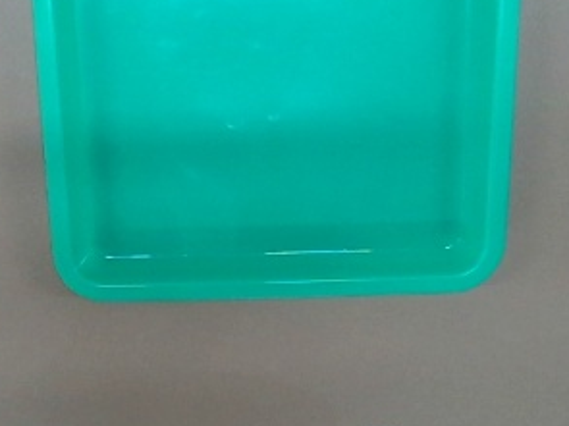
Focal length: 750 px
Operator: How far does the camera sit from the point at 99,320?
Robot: approximately 0.584 m
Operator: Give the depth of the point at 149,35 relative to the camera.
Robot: approximately 0.523 m
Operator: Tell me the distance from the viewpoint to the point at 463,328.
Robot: approximately 0.617 m
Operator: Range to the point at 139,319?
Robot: approximately 0.587 m
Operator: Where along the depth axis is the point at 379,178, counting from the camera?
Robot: approximately 0.573 m
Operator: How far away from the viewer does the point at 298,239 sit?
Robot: approximately 0.580 m
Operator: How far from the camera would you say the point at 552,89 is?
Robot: approximately 0.569 m
